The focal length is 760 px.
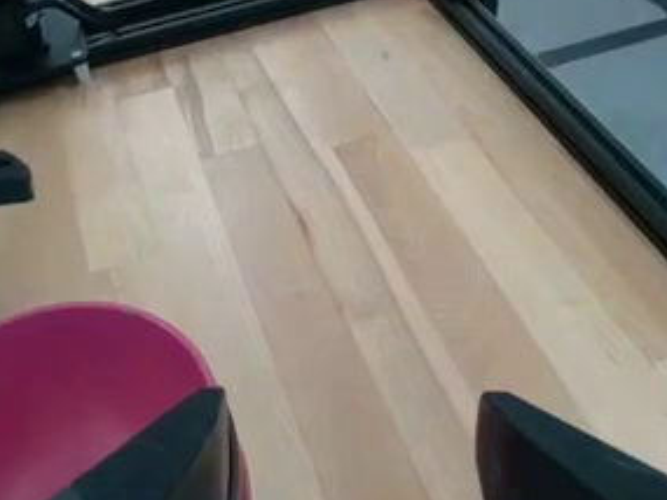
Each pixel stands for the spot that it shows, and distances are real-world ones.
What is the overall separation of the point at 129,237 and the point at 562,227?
0.920 ft

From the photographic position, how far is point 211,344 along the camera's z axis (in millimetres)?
440

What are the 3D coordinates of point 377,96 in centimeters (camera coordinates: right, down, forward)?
(3.3, -11.7, 60.6)

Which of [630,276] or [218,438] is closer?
[218,438]

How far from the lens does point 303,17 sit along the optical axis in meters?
0.700

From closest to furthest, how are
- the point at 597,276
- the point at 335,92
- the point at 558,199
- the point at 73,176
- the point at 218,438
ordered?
the point at 218,438 → the point at 597,276 → the point at 558,199 → the point at 73,176 → the point at 335,92

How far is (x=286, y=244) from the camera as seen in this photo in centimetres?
49.7

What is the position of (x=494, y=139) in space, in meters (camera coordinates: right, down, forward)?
(0.113, -0.077, 0.559)

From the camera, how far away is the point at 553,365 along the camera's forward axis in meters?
0.417

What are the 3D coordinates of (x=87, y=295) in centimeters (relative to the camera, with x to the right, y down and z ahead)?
(-15.6, 2.9, 47.4)

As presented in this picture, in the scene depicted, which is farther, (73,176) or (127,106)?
(127,106)

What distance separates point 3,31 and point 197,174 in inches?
8.76

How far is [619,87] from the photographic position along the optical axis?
6.596ft

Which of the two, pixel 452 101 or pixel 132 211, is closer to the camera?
pixel 132 211

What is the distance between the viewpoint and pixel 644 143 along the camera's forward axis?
6.049 ft

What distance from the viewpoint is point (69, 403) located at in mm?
315

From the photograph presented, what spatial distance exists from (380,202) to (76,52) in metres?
0.308

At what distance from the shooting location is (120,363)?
0.304m

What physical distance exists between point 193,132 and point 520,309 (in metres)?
0.288

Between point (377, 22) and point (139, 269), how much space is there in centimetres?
33.2

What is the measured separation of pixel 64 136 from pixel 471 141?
12.26 inches

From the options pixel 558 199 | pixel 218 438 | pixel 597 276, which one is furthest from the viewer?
pixel 558 199

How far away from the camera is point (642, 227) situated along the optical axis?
18.97 inches
